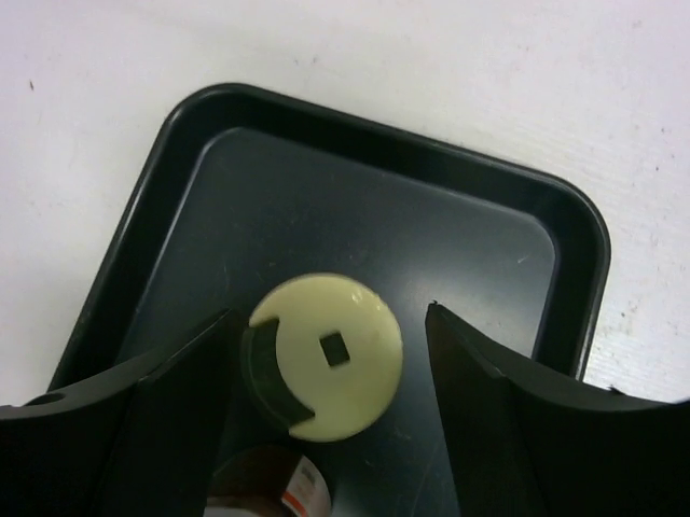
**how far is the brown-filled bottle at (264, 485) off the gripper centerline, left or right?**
Roughly 3 centimeters to the left for the brown-filled bottle at (264, 485).

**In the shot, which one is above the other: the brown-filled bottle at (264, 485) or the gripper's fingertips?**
In the shot, the gripper's fingertips are above the brown-filled bottle at (264, 485).

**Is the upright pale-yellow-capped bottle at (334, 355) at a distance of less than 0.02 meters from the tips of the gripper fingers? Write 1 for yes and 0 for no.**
0

